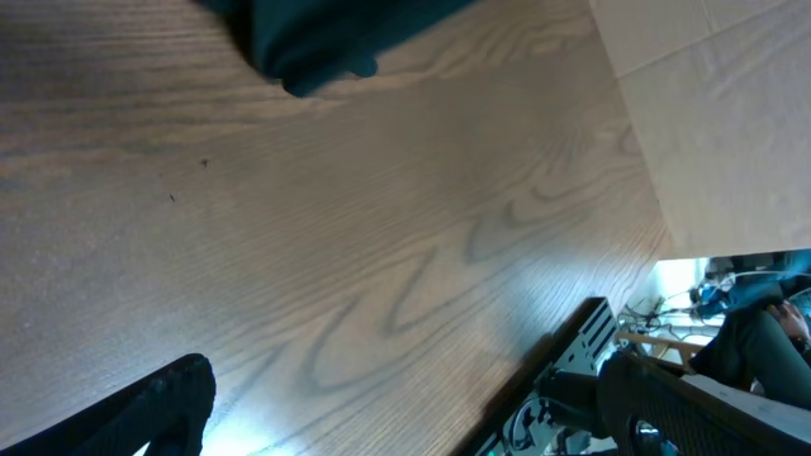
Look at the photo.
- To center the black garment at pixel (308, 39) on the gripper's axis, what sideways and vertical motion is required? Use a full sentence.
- It's 87 millimeters to the left and 63 millimeters up in the gripper's frame.
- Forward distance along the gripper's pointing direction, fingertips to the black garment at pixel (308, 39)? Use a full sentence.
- The approach depth from the fingertips to the black garment at pixel (308, 39) is about 321 millimeters.
